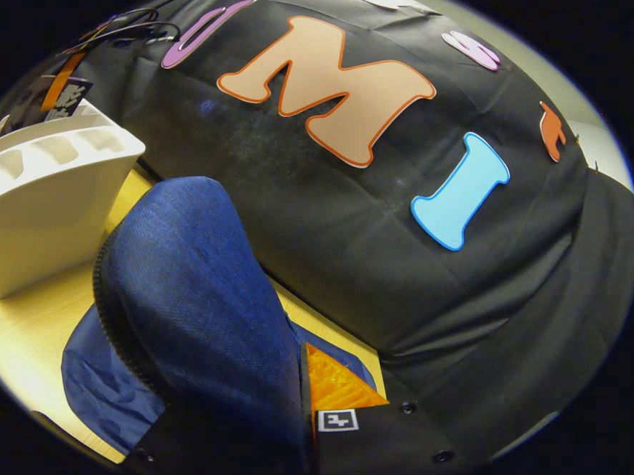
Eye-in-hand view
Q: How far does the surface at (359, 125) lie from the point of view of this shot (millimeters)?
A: In camera coordinates, the surface at (359, 125) has a depth of 393 mm.
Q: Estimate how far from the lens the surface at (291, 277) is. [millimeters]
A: From the lens, the surface at (291, 277) is about 560 mm away.
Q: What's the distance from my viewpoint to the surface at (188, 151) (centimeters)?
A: The camera sees the surface at (188, 151) at a depth of 44.8 cm.
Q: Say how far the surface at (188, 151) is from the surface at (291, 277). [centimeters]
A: Between the surface at (188, 151) and the surface at (291, 277), the distance is 43.7 cm.
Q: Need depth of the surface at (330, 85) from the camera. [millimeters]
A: The depth of the surface at (330, 85) is 357 mm.
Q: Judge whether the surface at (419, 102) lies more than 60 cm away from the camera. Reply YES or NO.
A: NO.
